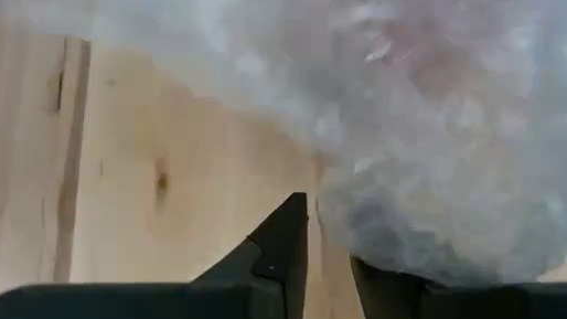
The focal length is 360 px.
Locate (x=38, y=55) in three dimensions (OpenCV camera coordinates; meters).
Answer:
(-0.153, -0.065, 0.225)

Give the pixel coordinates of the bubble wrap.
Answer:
(329, 223)

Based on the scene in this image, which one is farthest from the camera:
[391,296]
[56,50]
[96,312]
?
[56,50]

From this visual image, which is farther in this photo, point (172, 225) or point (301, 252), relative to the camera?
point (172, 225)

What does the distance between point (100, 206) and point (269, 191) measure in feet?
0.304

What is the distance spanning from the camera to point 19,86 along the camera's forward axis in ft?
0.729

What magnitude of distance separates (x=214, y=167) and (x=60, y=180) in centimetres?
9.0

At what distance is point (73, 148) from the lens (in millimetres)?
207

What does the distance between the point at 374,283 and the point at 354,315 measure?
3.91 inches

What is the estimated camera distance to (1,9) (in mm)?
237

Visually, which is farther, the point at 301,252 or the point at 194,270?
the point at 194,270

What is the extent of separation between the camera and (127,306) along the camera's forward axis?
3.6 centimetres

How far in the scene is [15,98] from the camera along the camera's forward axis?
0.723 ft

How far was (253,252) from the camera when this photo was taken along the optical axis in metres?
0.069

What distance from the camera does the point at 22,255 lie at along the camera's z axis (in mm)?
197

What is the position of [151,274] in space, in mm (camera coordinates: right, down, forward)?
(-66, 58, 184)

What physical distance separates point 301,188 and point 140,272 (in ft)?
0.302

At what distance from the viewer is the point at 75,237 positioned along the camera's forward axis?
194 mm
